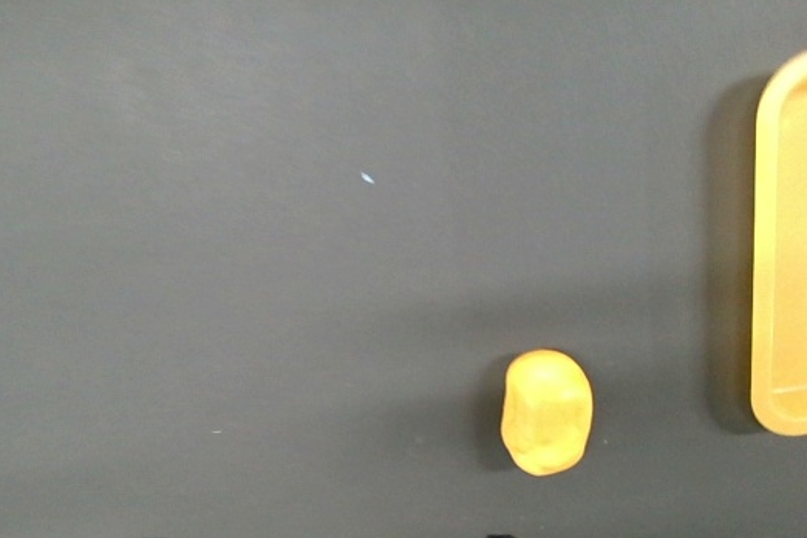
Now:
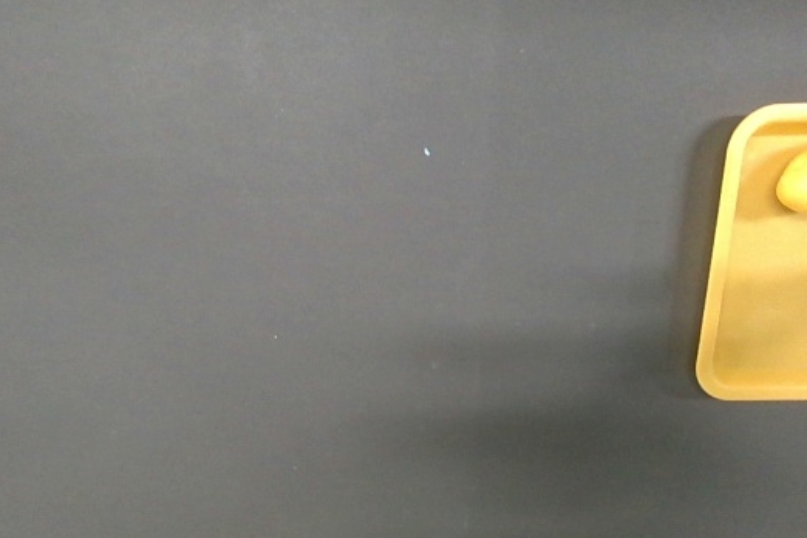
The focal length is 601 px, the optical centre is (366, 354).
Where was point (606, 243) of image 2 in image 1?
[614, 260]
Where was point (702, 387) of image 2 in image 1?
[760, 420]
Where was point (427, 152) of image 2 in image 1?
[369, 178]
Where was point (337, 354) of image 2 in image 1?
[297, 443]
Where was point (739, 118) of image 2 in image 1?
[766, 76]
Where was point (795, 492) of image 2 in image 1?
out of view
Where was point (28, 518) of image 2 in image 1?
out of view
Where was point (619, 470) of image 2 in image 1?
[669, 534]
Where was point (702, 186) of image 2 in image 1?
[727, 170]
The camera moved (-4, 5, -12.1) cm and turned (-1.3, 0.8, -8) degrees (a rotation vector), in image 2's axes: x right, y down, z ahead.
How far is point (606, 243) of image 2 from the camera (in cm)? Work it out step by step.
Match in image 1: (614, 260)
Lens distortion: small
With the camera's turn undone = (614, 260) rotated by (1.3, -0.8, 8) degrees = (617, 281)
Parallax in y = 281 - 243 = 38 px
Pixels from centre = 281 - 354 = -73 px
Depth = (focal length × move down - pixels from centre × move ahead) / parallax = (601 × 5 - (-73) × (-12.1)) / 38 = (3005 - 883.3) / 38 = 2121.7 / 38 = 55.8 cm
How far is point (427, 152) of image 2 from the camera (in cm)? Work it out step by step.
Match in image 1: (369, 178)
Lens distortion: small
With the camera's turn undone = (369, 178) rotated by (1.3, -0.8, 8) degrees = (386, 165)
Parallax in x = 386 - 427 = -41 px
Pixels from centre = 386 - 366 = 20 px
Depth = (focal length × move right - pixels from centre × move ahead) / parallax = (601 × (-4) - 20 × (-12.1)) / (-41) = (-2404 - (-242)) / (-41) = -2162 / (-41) = 52.7 cm
